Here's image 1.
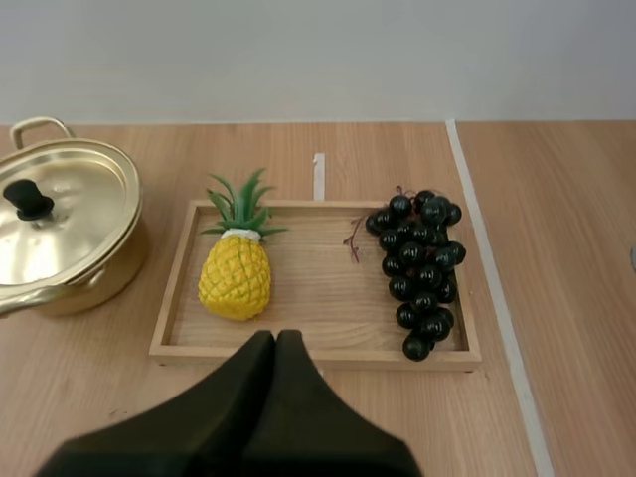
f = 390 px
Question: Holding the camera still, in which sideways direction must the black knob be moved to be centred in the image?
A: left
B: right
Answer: B

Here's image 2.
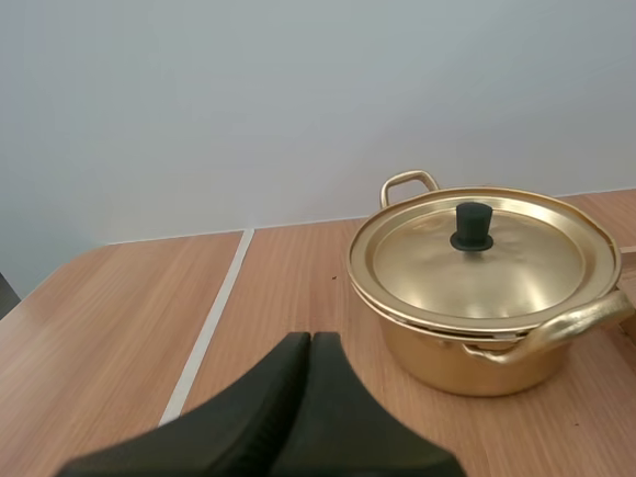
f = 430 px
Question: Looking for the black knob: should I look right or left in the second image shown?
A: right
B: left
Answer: A

